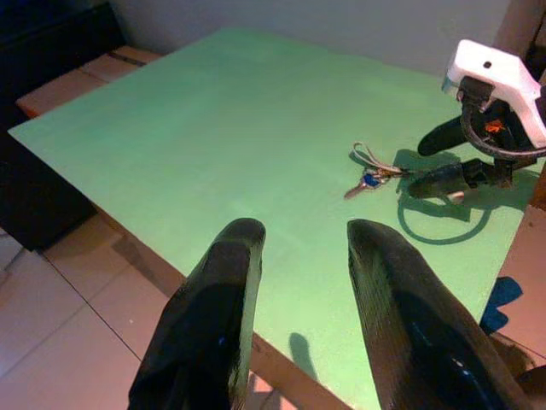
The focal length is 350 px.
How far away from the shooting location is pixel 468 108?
0.799 ft

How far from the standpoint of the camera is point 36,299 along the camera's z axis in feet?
2.893

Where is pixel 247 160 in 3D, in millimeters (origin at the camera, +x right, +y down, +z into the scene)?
(-32, -56, 395)

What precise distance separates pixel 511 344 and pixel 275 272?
718mm

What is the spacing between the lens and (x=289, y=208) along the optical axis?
13.44 inches

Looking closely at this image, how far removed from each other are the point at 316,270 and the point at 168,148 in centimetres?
24.4

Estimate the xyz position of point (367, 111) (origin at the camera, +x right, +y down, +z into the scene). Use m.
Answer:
(0.118, -0.127, 0.445)

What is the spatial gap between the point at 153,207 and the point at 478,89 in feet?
0.992

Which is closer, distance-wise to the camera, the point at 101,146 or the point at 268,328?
the point at 268,328

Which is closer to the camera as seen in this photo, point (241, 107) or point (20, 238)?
point (241, 107)

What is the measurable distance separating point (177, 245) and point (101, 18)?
0.814 meters

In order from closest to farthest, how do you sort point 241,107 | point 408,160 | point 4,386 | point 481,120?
point 481,120
point 408,160
point 241,107
point 4,386

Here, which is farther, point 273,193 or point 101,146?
point 101,146

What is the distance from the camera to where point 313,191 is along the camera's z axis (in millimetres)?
355

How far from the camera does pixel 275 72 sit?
536 millimetres

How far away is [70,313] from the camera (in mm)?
854

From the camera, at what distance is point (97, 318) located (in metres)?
0.844

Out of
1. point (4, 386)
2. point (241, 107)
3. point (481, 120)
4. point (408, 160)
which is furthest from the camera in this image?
point (4, 386)

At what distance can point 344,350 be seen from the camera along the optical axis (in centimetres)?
24.6

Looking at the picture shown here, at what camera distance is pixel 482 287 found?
0.889 feet

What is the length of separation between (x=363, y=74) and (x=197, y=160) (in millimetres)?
288

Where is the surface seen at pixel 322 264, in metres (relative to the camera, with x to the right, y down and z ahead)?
(0.039, 0.047, 0.296)

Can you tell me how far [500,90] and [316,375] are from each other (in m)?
0.235
